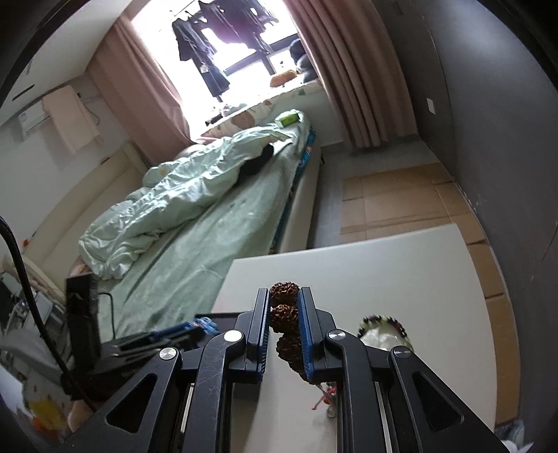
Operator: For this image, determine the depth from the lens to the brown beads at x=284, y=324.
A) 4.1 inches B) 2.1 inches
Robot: A
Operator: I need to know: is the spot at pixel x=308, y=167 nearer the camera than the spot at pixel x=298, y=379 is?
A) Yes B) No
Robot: B
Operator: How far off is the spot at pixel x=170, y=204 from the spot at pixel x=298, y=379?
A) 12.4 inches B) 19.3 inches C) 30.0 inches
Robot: C
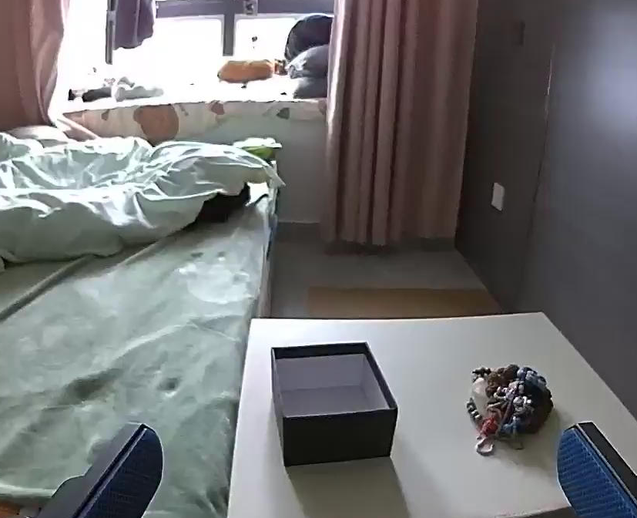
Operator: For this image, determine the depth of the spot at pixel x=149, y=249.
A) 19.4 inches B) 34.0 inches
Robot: B
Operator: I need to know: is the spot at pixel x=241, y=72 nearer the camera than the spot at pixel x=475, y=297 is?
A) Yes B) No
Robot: B
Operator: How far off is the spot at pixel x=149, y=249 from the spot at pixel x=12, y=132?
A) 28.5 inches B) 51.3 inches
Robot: B
